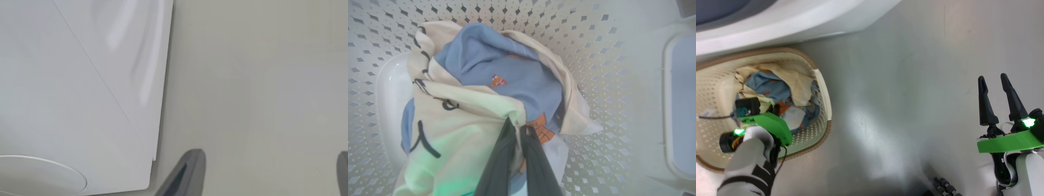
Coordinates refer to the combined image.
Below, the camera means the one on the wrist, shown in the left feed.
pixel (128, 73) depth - 378 millimetres
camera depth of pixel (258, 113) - 443 millimetres
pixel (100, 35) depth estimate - 326 millimetres
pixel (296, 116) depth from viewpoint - 421 millimetres
